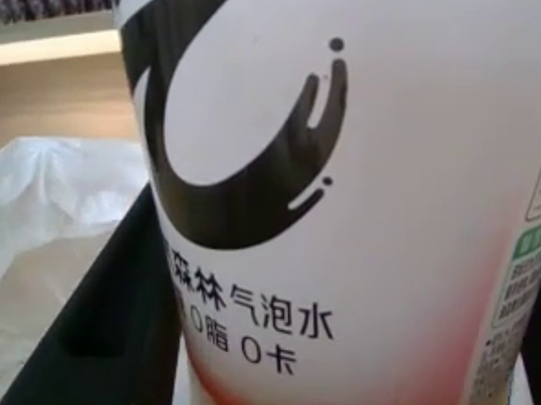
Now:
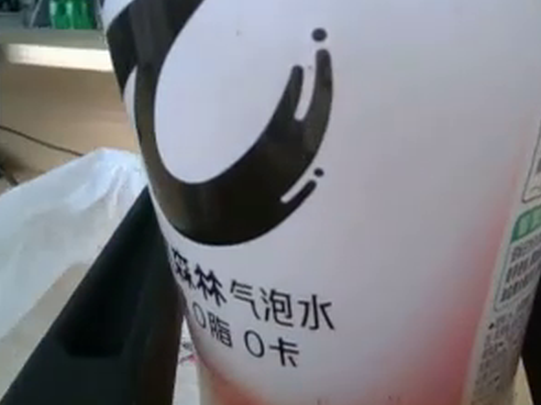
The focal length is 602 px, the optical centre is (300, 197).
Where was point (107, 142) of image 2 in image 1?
[23, 132]
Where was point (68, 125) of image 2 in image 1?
out of view
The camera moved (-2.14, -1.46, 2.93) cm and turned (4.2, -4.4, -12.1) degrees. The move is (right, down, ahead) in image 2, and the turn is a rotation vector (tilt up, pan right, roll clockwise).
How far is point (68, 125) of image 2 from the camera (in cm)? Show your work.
Same point in image 1: out of view, so can't triangulate
Estimated depth ≈ 74.0 cm
